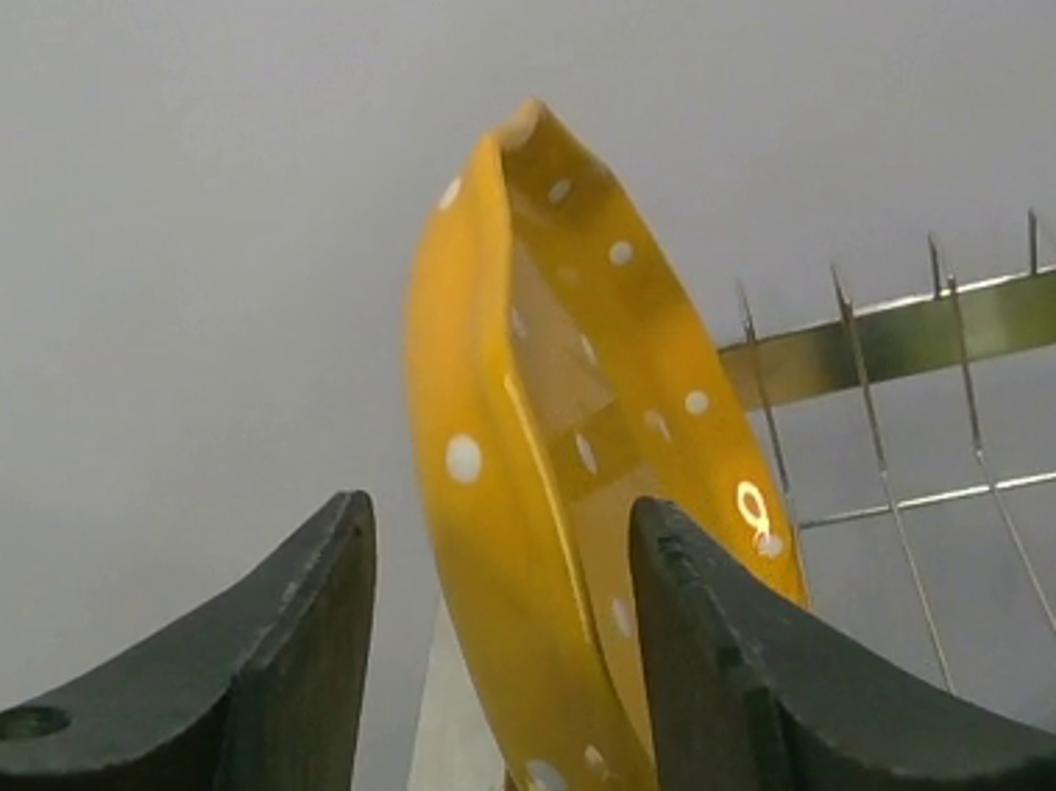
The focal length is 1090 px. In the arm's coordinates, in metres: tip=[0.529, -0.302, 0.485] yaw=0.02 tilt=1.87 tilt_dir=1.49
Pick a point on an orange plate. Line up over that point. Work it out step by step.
Orange plate: pixel (519, 391)
Where the gripper would land: (514, 527)
Offset right in the picture ~ 0.006 m
Offset up in the picture ~ 0.005 m
Picture right, in the arm's axes = (cos(yaw), sin(yaw)) = (cos(0.02), sin(0.02)) = (1.000, 0.020)
Picture up, in the arm's axes = (-sin(yaw), cos(yaw)) = (-0.020, 1.000)
Move = offset right * picture right + offset up * picture up = 0.006 * (1.000, 0.020) + 0.005 * (-0.020, 1.000) = (0.006, 0.005) m
Goal = tip + move = (0.529, -0.302) + (0.006, 0.005) = (0.535, -0.297) m
Length of the move = sqrt(0.006**2 + 0.005**2) = 0.008 m
Lined up to begin with (within 0.02 m)? 0.008 < 0.02, so yes
